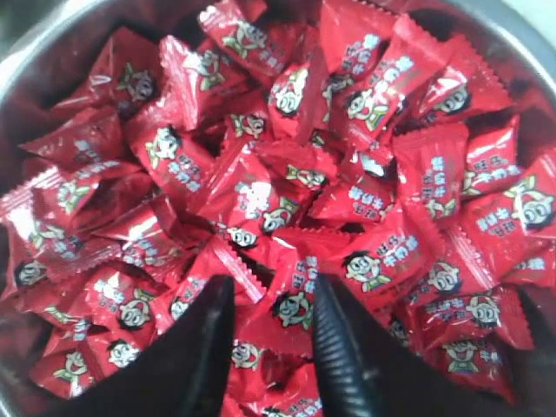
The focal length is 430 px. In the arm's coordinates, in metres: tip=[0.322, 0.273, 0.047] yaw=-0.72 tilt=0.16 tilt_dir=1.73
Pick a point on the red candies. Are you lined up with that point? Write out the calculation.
Red candies: at (261, 200)
Going straight down, the gripper lands at: (283, 266)
Error right in the image ≈ -0.009 m
Error up in the image ≈ 0.020 m
Image right, in the arm's axes = (cos(yaw), sin(yaw)) = (cos(-0.72), sin(-0.72)) = (0.752, -0.659)
Image up, in the arm's axes = (-sin(yaw), cos(yaw)) = (0.659, 0.752)
Move = error right × image right + error up × image up = -0.009 × (0.752, -0.659) + 0.020 × (0.659, 0.752) = (0.006, 0.021) m
New position = tip + move = (0.322, 0.273) + (0.006, 0.021) = (0.328, 0.294) m
Length of the move = √(0.006² + 0.021²) = 0.022 m
Lined up (within 0.02 m)? 0.022 ≥ 0.02, so no
